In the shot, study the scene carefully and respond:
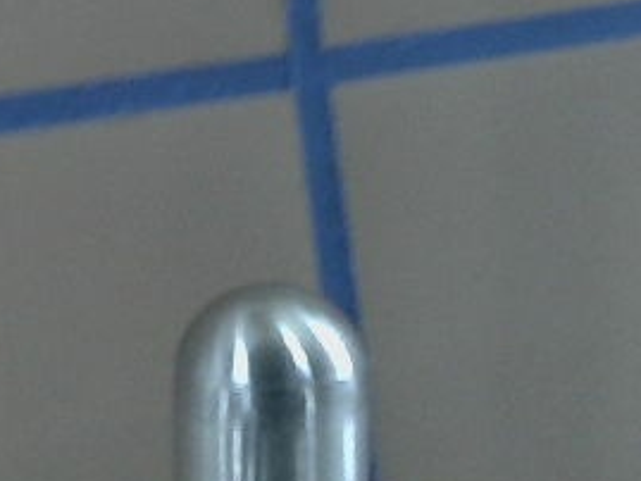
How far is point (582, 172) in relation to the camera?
0.279 metres

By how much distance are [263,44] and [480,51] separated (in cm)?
5.3

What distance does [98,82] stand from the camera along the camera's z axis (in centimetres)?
25.3

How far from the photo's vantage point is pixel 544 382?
0.925ft

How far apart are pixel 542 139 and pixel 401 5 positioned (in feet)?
0.155

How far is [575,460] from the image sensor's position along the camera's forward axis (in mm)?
286

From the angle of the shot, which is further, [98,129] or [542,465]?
[542,465]

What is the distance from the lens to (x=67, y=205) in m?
0.254

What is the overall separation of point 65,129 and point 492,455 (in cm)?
12.9

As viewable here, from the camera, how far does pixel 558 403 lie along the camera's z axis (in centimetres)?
28.3

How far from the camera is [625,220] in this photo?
283 mm

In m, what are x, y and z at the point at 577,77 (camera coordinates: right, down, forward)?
(0.062, -0.040, 0.276)

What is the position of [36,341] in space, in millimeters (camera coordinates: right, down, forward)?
(-66, 24, 256)

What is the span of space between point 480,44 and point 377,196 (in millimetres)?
44

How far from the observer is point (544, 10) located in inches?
10.73

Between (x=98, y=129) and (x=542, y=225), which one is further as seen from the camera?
(x=542, y=225)

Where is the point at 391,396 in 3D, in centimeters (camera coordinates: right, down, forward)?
(1.7, 3.7, 27.4)

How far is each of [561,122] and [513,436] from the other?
0.253ft

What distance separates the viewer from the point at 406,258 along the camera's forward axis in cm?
27.2

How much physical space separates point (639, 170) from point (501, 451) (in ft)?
0.251

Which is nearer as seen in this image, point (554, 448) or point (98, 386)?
point (98, 386)
